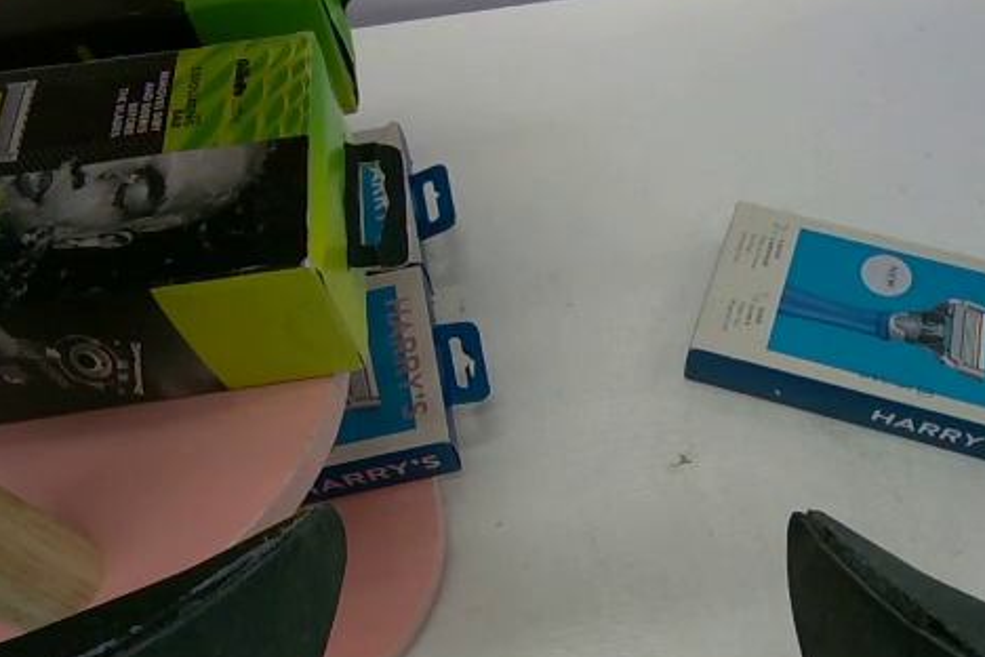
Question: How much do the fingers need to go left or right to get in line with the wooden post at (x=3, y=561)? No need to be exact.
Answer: left 0.14 meters

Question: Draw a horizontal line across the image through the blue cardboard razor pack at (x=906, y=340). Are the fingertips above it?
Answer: no

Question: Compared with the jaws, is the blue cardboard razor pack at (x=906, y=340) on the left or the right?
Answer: right

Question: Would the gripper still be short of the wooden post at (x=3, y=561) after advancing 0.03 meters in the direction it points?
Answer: no

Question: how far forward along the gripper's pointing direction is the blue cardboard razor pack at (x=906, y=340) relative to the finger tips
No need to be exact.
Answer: 0.25 meters

